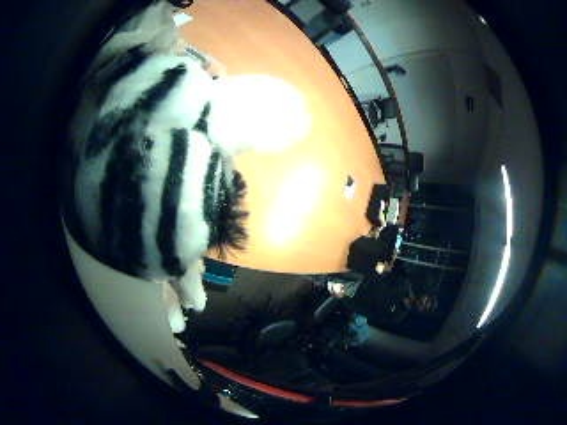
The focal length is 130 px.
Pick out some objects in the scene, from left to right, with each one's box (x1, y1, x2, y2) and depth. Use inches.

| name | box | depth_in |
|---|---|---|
| small white object | [344, 179, 356, 200] | 39.9 |
| black bag | [347, 236, 392, 274] | 38.4 |
| black office chair | [381, 143, 425, 197] | 62.7 |

